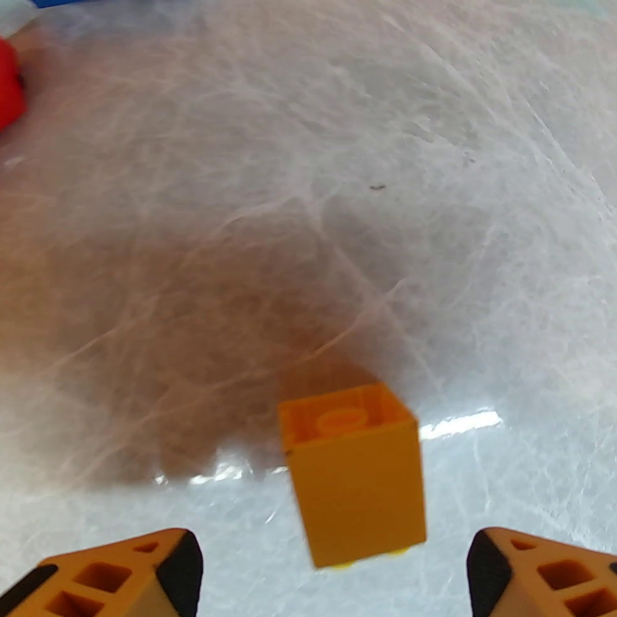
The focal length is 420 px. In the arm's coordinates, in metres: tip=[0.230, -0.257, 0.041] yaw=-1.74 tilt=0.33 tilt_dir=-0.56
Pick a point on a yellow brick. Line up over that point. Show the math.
Yellow brick: pixel (358, 483)
Where the gripper would land: (301, 530)
Gap right in the image ≈ 0.012 m
Gap up in the image ≈ 0.012 m
Image right, in the arm's axes = (cos(yaw), sin(yaw)) = (cos(-1.74), sin(-1.74)) = (-0.168, -0.986)
Image up, in the arm's axes = (-sin(yaw), cos(yaw)) = (0.986, -0.168)
Move = gap right · image right + gap up · image up = 0.012 · (-0.168, -0.986) + 0.012 · (0.986, -0.168) = (0.010, -0.014) m
Target = tip + move = (0.230, -0.257) + (0.010, -0.014) = (0.240, -0.271) m
Length of the move = √(0.010² + (-0.014)²) = 0.017 m
Lined up already (within 0.02 m)? 0.017 < 0.02, so yes
